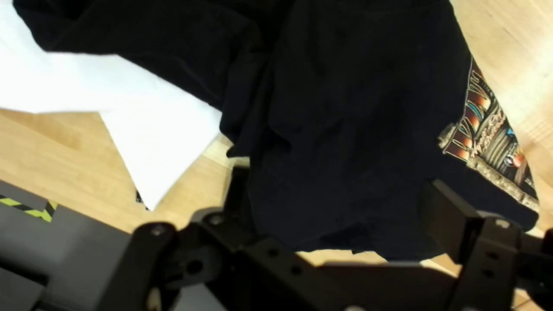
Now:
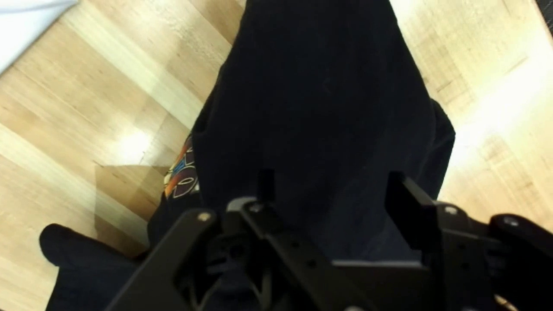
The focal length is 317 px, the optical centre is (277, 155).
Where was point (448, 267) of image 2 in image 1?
on the gripper
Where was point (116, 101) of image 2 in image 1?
hidden
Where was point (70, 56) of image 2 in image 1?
hidden
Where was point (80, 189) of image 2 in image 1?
hidden
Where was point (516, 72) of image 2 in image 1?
out of view
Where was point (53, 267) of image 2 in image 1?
hidden
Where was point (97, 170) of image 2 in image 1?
hidden
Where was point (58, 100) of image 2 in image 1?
hidden
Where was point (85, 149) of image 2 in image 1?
hidden
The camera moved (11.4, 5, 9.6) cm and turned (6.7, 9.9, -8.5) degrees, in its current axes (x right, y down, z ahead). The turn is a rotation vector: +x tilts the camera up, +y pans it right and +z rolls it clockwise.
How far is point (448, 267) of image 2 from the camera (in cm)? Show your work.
Match in image 1: it moves with the camera, so can't triangulate
Depth ≈ 8.4 cm
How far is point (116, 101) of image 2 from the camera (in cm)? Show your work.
Match in image 1: hidden, so can't triangulate
Depth ≈ 26.3 cm
